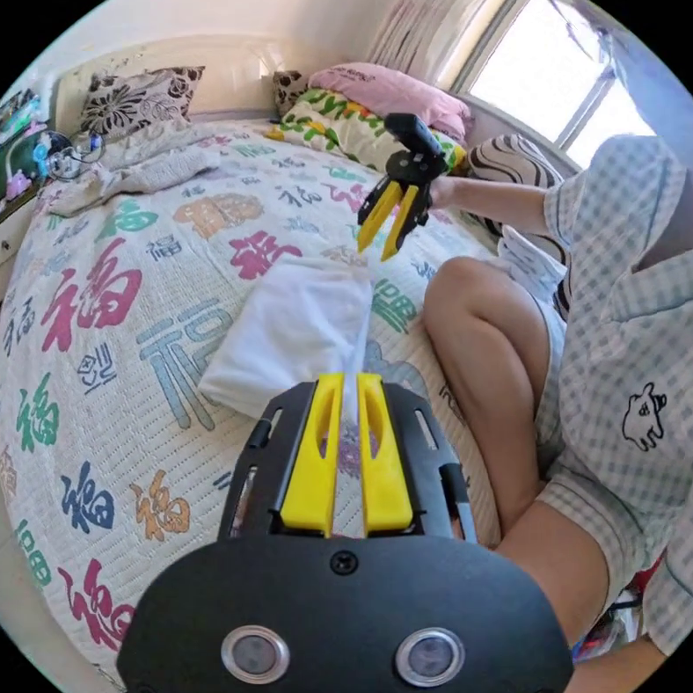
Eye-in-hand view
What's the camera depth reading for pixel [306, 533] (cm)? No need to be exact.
6
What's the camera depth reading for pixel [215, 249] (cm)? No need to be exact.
41
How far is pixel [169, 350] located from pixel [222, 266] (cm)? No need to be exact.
18
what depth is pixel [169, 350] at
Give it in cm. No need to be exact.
28
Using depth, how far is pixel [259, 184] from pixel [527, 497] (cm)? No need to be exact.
96
